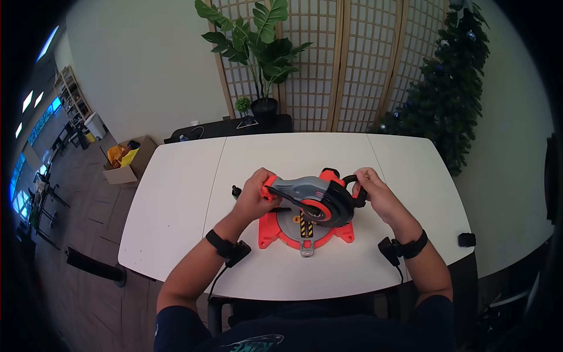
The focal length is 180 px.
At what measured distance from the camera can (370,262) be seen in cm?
40.5

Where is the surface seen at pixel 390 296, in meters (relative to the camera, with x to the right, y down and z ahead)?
(0.308, 0.343, 0.375)

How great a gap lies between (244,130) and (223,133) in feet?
0.517

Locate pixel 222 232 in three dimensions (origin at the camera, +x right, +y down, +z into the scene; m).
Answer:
(-0.126, 0.108, 0.333)

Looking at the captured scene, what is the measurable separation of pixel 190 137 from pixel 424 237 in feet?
4.672

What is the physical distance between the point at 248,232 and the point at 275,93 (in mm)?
1028

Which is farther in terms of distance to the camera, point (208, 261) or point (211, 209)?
point (211, 209)

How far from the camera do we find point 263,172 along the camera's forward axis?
14.64 inches

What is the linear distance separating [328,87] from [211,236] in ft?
3.855

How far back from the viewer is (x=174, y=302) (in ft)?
0.765

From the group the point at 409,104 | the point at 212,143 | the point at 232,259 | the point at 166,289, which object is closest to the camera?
the point at 166,289

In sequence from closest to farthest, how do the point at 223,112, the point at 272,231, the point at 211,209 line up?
the point at 272,231
the point at 211,209
the point at 223,112

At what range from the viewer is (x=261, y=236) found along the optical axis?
446 millimetres

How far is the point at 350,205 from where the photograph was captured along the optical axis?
0.298 metres

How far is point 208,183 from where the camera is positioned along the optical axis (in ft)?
1.914

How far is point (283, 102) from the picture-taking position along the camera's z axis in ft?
4.019

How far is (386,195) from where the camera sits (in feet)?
0.965

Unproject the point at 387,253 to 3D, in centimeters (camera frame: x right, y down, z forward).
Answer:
(22.0, 16.1, 31.9)

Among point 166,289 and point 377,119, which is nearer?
point 166,289

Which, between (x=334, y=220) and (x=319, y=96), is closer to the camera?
(x=334, y=220)

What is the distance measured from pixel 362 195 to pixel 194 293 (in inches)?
15.23

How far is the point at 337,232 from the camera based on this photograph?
445 millimetres

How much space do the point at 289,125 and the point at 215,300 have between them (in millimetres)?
1187
